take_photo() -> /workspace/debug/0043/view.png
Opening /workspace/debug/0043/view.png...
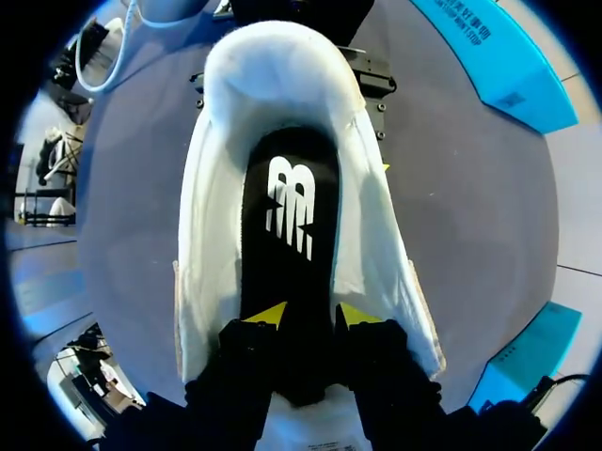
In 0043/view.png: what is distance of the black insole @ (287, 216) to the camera 4.3 inches
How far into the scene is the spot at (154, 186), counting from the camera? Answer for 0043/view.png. 5.6 inches
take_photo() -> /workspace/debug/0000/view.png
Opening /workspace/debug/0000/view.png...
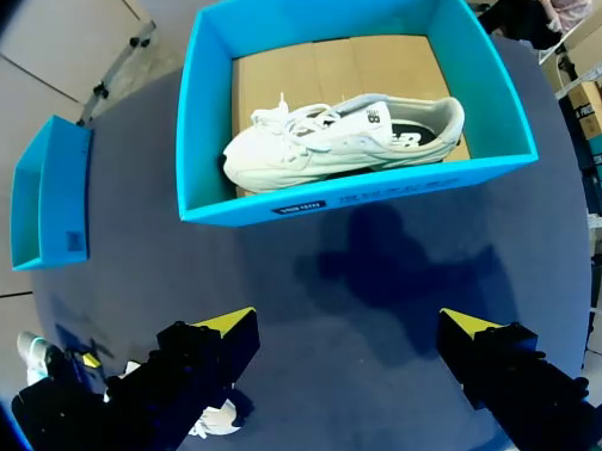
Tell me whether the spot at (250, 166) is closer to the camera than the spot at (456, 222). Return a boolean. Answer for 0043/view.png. True
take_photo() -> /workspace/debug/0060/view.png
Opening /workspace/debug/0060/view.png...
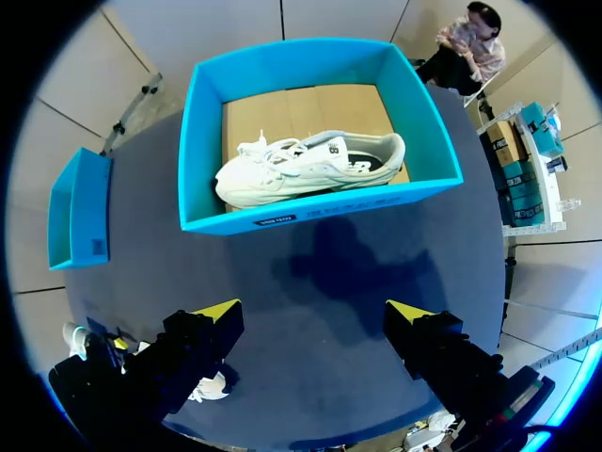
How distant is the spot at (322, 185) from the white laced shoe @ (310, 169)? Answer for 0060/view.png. 1.2 inches
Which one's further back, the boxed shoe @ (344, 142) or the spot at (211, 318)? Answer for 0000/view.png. The spot at (211, 318)
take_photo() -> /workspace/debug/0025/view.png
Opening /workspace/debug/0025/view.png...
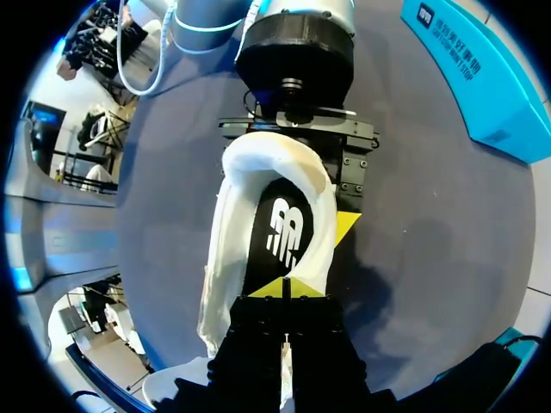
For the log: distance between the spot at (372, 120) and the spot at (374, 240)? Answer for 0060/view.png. 9.7 inches
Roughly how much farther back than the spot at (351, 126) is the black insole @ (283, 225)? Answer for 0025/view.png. 1.2 inches
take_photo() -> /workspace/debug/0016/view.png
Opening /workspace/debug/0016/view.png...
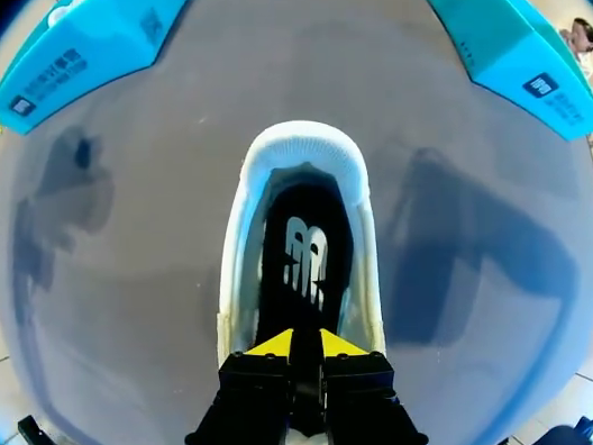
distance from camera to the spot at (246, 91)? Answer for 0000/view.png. 14.2 inches
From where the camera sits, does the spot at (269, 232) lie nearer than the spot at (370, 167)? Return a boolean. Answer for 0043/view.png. False
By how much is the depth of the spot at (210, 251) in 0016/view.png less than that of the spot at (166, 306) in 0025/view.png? 1.3 inches
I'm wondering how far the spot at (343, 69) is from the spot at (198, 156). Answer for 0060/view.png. 12.9 inches
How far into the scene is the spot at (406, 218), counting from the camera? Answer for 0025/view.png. 6.6 inches
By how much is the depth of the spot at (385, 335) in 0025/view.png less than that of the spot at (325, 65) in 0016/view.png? 1.7 inches
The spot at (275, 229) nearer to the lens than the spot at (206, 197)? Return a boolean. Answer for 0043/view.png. False
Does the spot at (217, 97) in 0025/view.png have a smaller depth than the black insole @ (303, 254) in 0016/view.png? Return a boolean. False
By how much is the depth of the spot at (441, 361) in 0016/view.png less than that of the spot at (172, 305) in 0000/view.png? 7.4 inches
